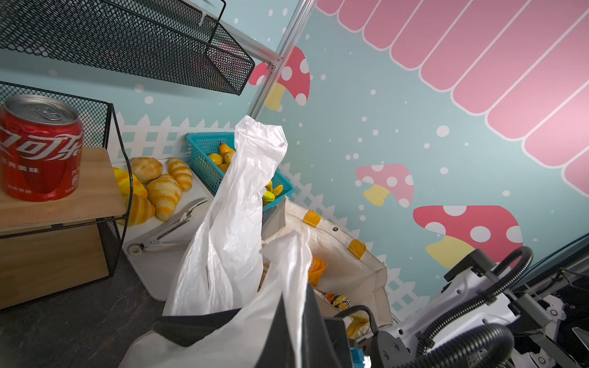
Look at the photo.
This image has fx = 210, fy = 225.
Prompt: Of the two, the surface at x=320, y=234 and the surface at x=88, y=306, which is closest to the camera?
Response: surface at x=88, y=306

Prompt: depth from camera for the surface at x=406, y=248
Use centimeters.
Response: 71

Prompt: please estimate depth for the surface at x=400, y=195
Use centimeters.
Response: 68

